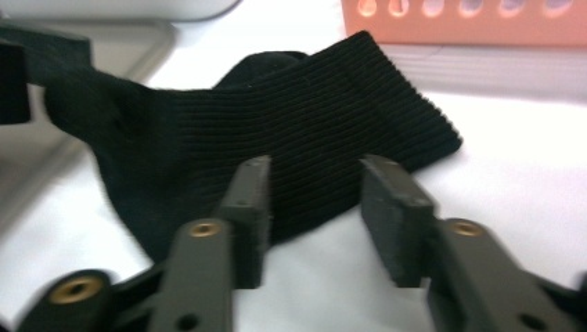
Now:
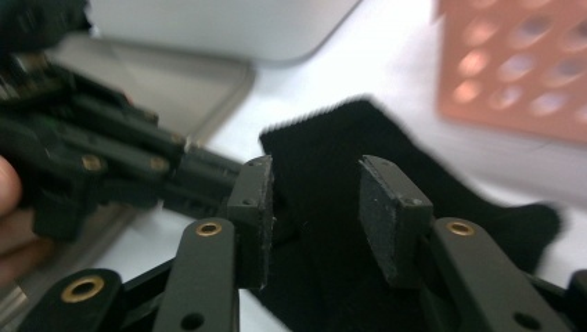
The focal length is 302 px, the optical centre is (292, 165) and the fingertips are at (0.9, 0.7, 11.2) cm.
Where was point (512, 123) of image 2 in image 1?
[411, 32]
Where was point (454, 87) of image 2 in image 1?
[359, 0]
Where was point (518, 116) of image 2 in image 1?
[415, 22]
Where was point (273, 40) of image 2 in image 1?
[192, 2]
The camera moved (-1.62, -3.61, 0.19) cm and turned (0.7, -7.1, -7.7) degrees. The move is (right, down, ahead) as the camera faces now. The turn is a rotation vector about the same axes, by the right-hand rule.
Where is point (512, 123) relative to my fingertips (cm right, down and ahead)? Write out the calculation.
In image 1: (411, 32)
Lens distortion: small
Corrected for the turn = (411, 32) rotated by (-0.7, 7.1, 7.7) degrees = (474, 49)
Parallax in y = 49 - 123 = -74 px
Pixels from centre = 49 - 165 = -116 px
Depth = (focal length * move down - pixels from centre * move ahead) / parallax = (302 * (-3.61) - (-116) * 0.19) / (-74) = (-1090.22 - (-22.04)) / (-74) = -1068.18 / (-74) = 14.4 cm
Right of the camera = (x - centre x) * depth / focal length = (512 - 292) * 14.4 / 302 = 10.5 cm
Down from the camera = (y - centre y) * depth / focal length = (123 - 165) * 14.4 / 302 = -2.0 cm
From the fingertips = (right, down, depth) - fingertips = (10.5, -2.0, 14.4) - (0.9, 0.7, 11.2) = (9.6, -2.7, 3.2) cm
Between the fingers? no
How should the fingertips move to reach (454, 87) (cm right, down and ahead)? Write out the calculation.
In image 1: (359, 0)
Lens distortion: small
Corrected for the turn = (359, 0) rotated by (-0.7, 7.1, 7.7) degrees = (421, 11)
Parallax in y = 11 - 87 = -76 px
Pixels from centre = 11 - 165 = -154 px
Depth = (focal length * move down - pixels from centre * move ahead) / parallax = (302 * (-3.61) - (-154) * 0.19) / (-76) = (-1090.22 - (-29.26)) / (-76) = -1060.96 / (-76) = 14.0 cm
Right of the camera = (x - centre x) * depth / focal length = (454 - 292) * 14.0 / 302 = 7.5 cm
Down from the camera = (y - centre y) * depth / focal length = (87 - 165) * 14.0 / 302 = -3.6 cm
From the fingertips = (right, down, depth) - fingertips = (7.5, -3.6, 14.0) - (0.9, 0.7, 11.2) = (6.6, -4.3, 2.8) cm
Between the fingers? no
